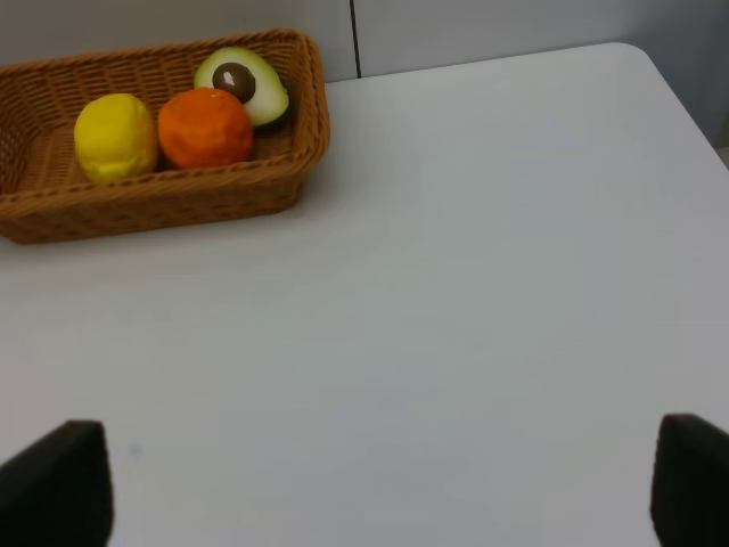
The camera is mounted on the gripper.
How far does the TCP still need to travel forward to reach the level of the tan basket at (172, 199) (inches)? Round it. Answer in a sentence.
Counting only the direction the gripper points, the tan basket at (172, 199) is ahead of the jaw tips by 15 in.
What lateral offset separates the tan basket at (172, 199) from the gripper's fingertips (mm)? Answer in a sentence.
Laterally, the tan basket at (172, 199) lies away from the gripper tips by 143 mm left.
